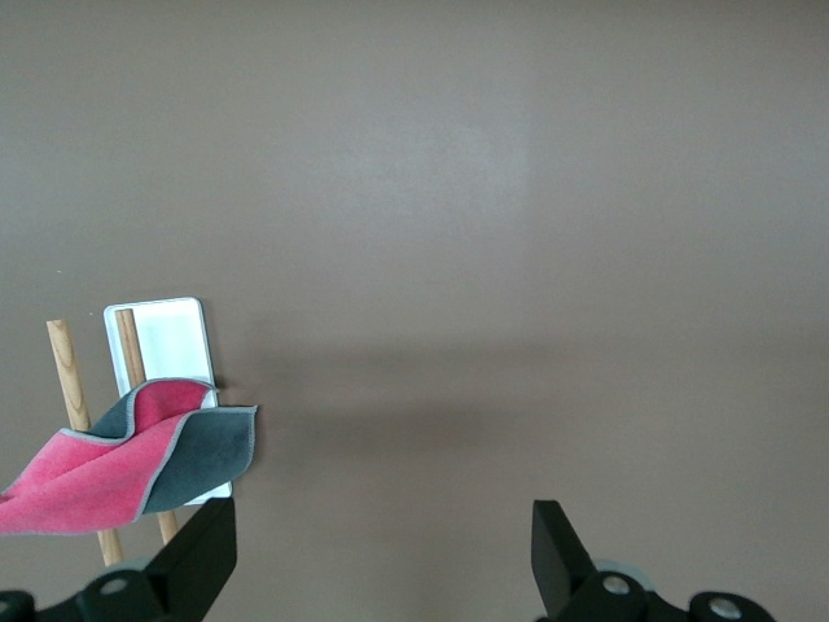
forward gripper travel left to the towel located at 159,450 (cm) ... 28.7
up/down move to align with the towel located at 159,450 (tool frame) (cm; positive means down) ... 8.6
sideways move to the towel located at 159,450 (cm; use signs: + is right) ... -22.8
